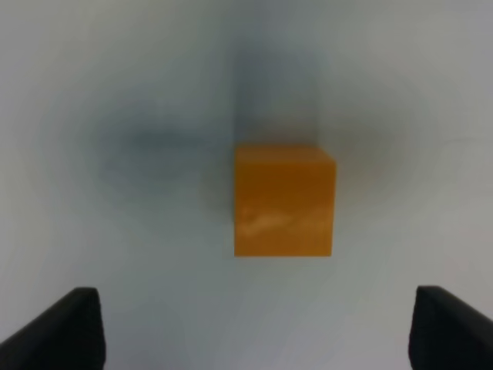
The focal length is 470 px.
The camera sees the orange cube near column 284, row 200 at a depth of 18.3 cm.
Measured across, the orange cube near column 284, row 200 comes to 4.0 cm.
